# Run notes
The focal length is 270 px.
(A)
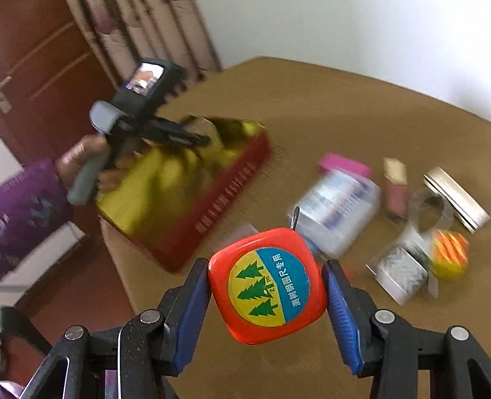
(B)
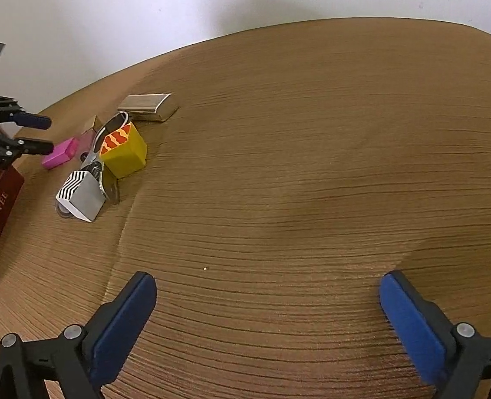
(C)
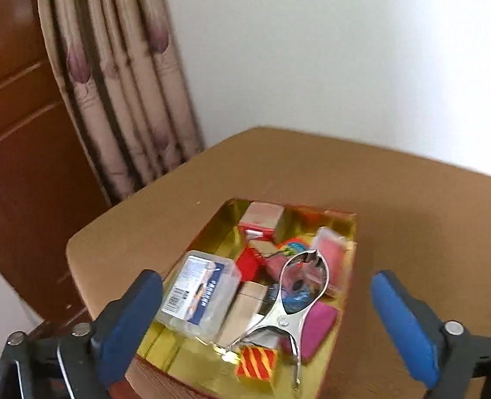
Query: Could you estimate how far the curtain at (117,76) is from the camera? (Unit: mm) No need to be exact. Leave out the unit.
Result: 770
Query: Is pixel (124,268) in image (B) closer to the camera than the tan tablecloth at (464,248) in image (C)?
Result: yes
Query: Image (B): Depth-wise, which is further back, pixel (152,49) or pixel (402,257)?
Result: pixel (152,49)
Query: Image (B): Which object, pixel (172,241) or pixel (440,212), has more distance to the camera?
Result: pixel (172,241)
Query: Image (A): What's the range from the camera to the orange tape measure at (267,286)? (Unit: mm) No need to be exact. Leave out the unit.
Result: 94
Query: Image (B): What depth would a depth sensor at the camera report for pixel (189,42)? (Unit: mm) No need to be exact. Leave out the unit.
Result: 411
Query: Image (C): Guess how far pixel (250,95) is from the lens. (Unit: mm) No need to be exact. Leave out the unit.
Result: 748
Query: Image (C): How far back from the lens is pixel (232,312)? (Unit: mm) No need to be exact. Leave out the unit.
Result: 279
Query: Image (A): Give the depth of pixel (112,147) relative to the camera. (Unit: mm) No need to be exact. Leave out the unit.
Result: 288
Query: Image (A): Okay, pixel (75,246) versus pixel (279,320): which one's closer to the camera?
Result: pixel (279,320)
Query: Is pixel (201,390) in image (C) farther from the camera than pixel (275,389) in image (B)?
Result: yes
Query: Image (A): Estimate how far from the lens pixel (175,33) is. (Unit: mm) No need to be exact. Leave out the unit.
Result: 890
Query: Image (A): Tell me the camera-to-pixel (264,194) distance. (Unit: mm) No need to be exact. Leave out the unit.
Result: 337
